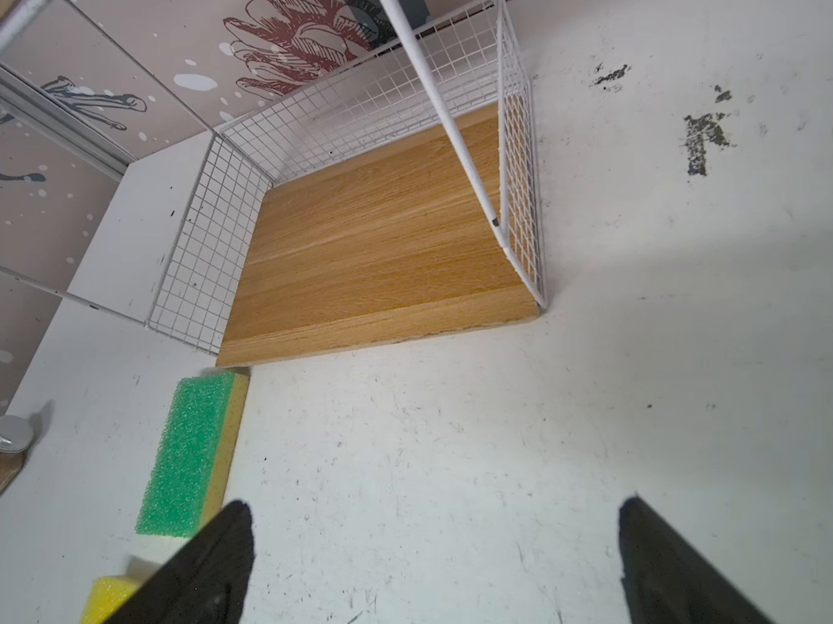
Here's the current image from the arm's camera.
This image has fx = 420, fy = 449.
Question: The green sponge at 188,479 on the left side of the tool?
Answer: Yes.

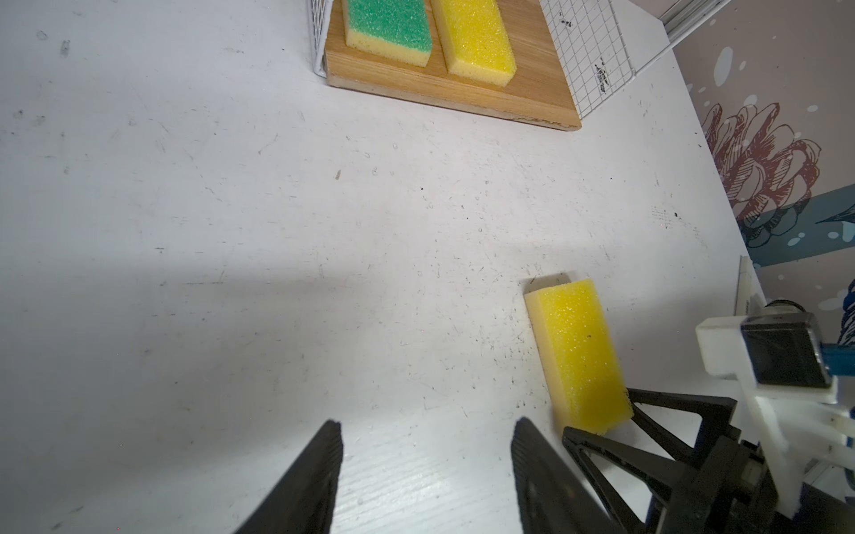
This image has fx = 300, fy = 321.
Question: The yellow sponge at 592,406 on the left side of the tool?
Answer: No.

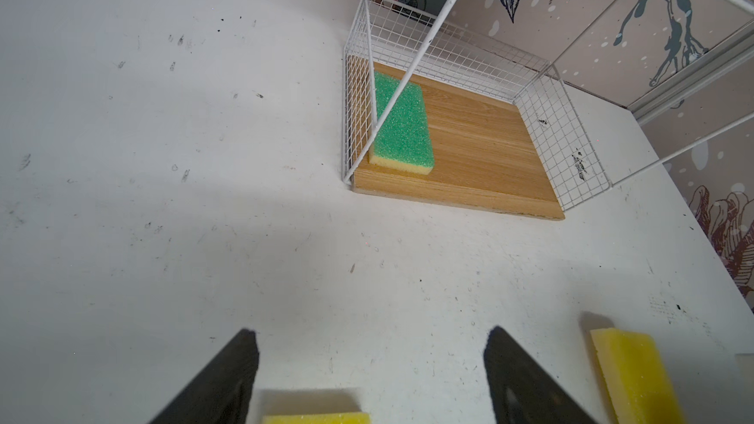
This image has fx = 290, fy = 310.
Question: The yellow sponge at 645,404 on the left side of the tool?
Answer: No.

